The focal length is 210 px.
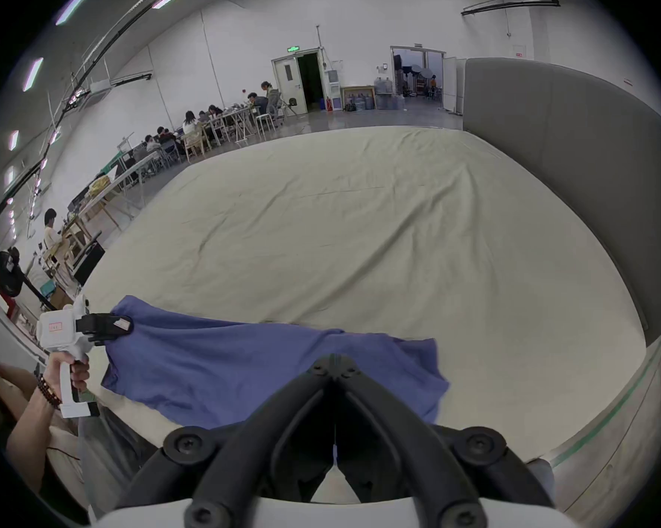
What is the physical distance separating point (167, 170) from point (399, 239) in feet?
22.367

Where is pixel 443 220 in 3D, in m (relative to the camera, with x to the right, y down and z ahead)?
(0.239, -0.094, 0.401)

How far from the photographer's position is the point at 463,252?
336 mm

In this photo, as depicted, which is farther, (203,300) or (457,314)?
(203,300)

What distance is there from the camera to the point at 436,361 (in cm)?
22.3

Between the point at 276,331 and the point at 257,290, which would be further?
the point at 257,290

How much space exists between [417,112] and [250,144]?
4.408 metres

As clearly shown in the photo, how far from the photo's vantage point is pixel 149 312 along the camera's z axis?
0.313 m

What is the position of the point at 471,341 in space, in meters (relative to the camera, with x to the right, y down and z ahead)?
(0.189, 0.103, 0.230)

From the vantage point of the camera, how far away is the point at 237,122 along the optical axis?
410.8cm

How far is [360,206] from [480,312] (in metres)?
0.331

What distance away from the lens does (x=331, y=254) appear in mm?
377

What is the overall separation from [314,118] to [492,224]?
5.905 m

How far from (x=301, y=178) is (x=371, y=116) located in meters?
5.053

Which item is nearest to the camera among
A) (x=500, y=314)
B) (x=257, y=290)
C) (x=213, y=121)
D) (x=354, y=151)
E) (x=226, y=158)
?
(x=500, y=314)

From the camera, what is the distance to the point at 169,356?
258 mm

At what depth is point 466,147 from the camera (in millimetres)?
728

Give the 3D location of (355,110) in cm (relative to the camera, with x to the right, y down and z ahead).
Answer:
(68.2, -440.7, 504.7)

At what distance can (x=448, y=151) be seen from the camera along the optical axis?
0.695m

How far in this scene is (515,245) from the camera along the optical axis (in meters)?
0.324

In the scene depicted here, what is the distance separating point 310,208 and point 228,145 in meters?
5.176

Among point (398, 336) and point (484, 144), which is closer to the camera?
point (398, 336)

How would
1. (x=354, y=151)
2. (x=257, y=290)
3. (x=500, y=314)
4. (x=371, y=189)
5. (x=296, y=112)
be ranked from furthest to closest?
(x=296, y=112), (x=354, y=151), (x=371, y=189), (x=257, y=290), (x=500, y=314)
